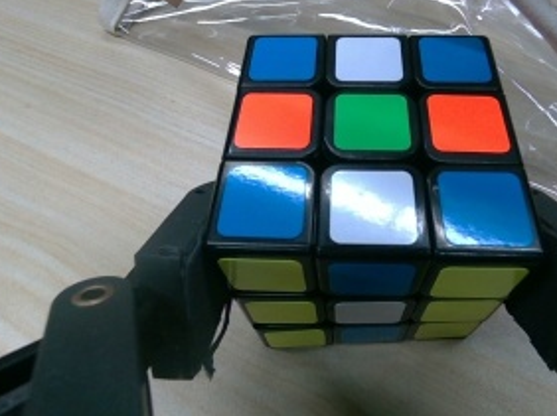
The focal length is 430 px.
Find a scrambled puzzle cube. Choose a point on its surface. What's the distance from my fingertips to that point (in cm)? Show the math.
Where the fingertips would meet: at (359, 204), depth ≈ 11.2 cm
Scrambled puzzle cube: at (374, 243), depth ≈ 6.6 cm
Ahead = object depth - fingertip depth = 6.6 - 11.2 = -4.6 cm
Right of the fingertips ≈ -0.1 cm
Down from the fingertips ≈ 0.3 cm
Straight-line distance = sqrt(ahead^2 + right^2 + down^2) = sqrt((-4.6)^2 + (-0.1)^2 + 0.3^2) = 4.6 cm
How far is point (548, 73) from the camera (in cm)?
17.1
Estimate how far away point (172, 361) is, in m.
0.069
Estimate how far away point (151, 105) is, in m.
0.168
